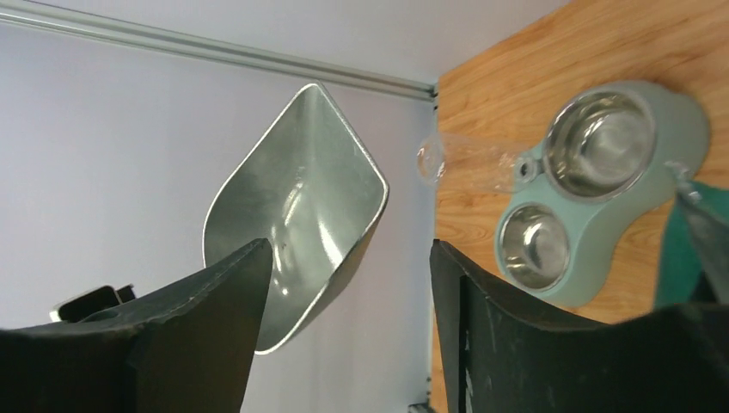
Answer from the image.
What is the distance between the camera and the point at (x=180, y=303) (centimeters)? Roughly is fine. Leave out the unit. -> 8
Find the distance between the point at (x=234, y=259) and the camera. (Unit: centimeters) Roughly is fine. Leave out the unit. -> 12
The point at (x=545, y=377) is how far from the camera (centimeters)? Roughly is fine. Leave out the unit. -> 6
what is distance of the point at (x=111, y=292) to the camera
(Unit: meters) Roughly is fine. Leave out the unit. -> 0.32
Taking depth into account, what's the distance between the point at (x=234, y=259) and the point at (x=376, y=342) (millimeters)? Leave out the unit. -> 764
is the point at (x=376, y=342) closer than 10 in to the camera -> no
